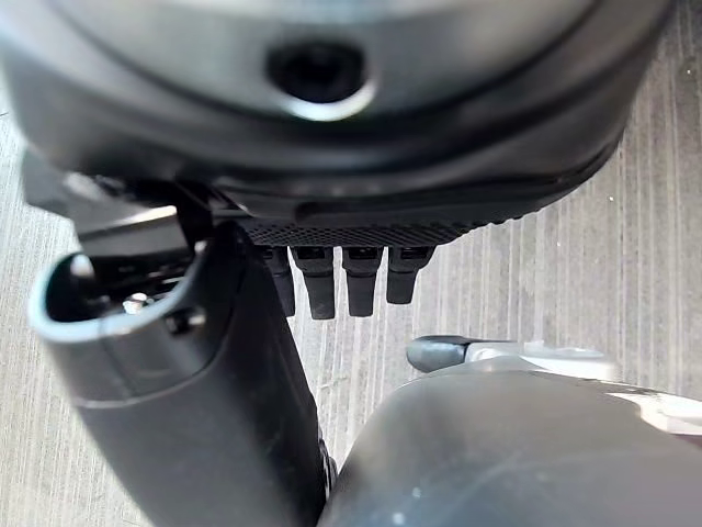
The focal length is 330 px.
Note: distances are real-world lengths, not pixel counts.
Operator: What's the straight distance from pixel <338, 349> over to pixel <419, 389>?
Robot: roughly 53.4 cm
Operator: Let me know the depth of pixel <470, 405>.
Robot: roughly 11.3 cm
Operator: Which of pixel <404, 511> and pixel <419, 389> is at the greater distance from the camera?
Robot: pixel <419, 389>
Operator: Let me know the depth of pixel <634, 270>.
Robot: roughly 52.5 cm
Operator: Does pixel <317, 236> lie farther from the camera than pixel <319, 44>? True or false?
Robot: true
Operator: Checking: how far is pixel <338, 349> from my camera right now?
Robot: roughly 64.7 cm
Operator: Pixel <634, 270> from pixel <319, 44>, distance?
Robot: roughly 66.6 cm
